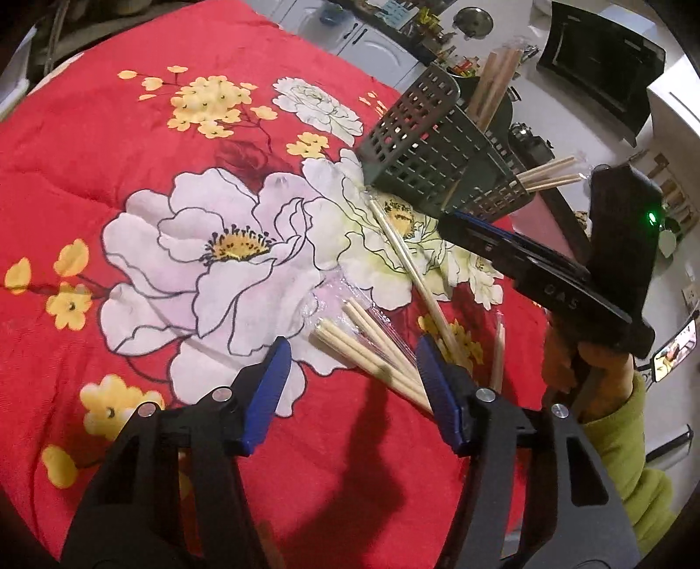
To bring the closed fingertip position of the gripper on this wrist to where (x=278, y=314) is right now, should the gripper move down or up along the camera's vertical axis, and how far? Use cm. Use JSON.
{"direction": "up", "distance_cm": 1.9}

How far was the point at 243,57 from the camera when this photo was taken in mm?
210

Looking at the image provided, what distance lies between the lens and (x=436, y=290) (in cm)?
21.5

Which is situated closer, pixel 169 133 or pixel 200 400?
pixel 200 400

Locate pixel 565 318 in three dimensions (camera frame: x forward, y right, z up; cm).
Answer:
(10.9, 11.6, -2.1)

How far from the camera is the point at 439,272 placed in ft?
0.753

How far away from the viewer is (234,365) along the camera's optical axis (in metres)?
0.097

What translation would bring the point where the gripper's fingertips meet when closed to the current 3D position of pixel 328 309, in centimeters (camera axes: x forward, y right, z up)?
(0.9, -1.1, 1.9)

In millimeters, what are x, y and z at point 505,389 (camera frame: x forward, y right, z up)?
(226, 160, -113)

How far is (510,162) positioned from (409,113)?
0.177 m

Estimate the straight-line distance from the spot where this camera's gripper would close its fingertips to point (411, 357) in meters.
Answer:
0.052

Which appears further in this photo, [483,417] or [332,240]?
[332,240]

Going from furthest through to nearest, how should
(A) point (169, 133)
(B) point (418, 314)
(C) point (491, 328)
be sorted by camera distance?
(C) point (491, 328)
(B) point (418, 314)
(A) point (169, 133)

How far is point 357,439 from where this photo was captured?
0.368 feet

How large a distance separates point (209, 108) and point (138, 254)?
13.4cm

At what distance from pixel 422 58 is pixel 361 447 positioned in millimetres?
1832

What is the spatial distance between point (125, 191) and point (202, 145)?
0.202ft

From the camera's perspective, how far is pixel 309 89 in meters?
0.251

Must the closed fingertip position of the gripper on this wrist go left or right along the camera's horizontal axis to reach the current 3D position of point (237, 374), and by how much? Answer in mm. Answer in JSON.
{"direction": "left", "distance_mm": 44}

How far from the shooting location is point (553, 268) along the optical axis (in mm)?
116

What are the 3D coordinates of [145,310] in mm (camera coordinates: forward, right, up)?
(84, -81, -12)

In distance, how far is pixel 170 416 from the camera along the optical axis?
0.064 m

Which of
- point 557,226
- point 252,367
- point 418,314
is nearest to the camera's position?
point 252,367

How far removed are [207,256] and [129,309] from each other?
43 millimetres

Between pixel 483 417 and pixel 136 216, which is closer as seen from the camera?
pixel 483 417

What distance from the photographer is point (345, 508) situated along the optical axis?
90 mm

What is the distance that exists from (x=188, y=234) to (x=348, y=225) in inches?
4.11
